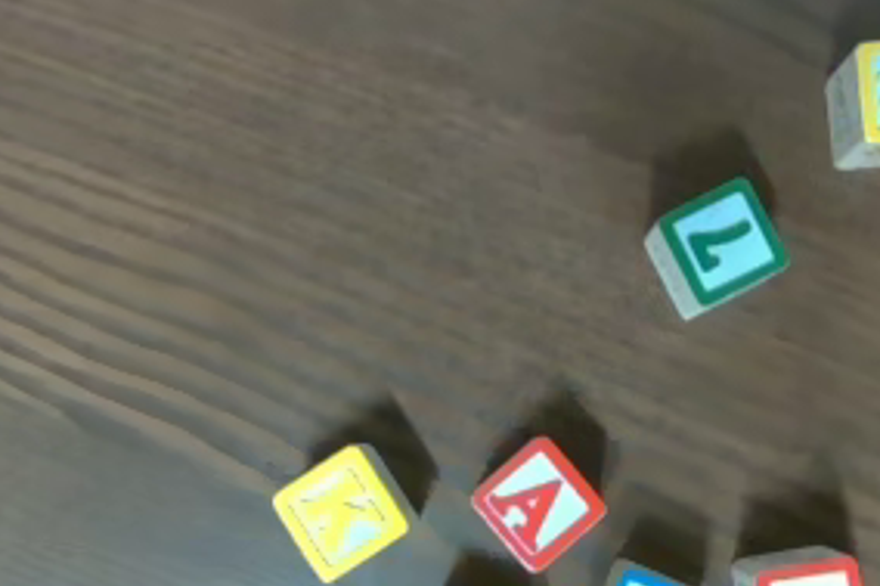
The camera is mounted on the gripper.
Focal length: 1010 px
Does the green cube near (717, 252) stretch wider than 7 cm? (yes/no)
no

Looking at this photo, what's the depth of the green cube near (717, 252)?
approximately 29.4 cm

